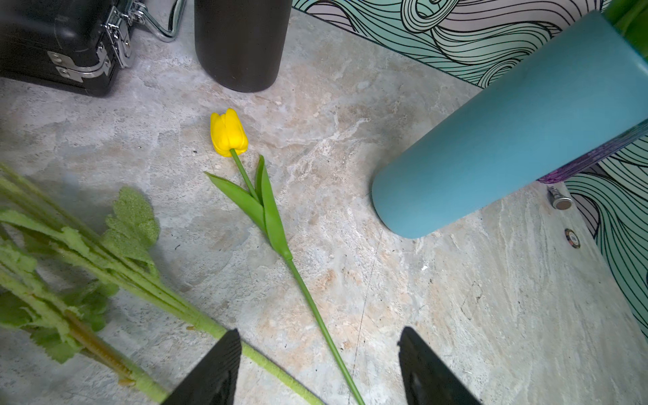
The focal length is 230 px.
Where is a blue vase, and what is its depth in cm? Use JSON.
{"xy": [572, 96], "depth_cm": 14.2}
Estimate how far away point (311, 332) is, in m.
0.221
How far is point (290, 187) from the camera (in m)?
0.271
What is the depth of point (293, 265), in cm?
22.6
